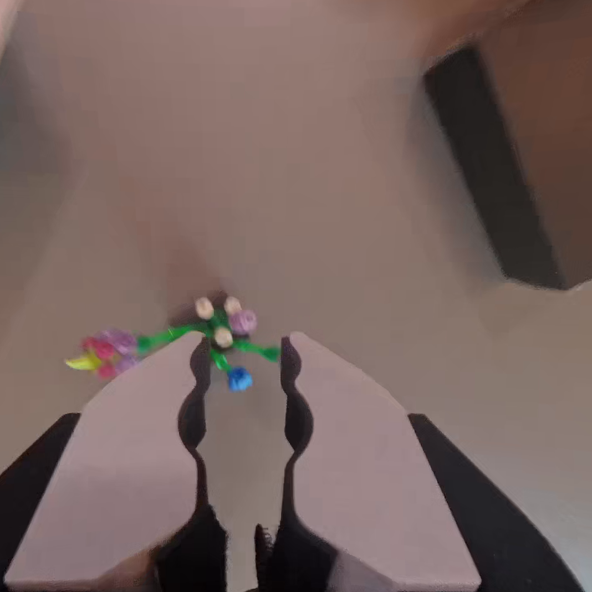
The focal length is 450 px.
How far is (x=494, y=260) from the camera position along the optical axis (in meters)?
0.27

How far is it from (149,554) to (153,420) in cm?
3.1

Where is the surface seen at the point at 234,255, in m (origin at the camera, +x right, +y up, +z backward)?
(-0.035, 0.019, -0.243)

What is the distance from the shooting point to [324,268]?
25.4 cm

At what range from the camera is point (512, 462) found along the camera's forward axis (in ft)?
0.98

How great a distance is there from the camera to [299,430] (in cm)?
9.8

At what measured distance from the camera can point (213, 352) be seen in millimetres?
212

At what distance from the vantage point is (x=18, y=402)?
0.23 meters

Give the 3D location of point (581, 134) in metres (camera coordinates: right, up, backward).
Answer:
(0.120, 0.065, -0.219)

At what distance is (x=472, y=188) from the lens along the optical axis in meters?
0.26

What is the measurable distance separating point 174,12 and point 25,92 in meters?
0.08

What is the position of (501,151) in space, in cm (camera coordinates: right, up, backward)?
(8.8, 6.0, -22.1)

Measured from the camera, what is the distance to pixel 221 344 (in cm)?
20.1

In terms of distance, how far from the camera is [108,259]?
22.9 cm
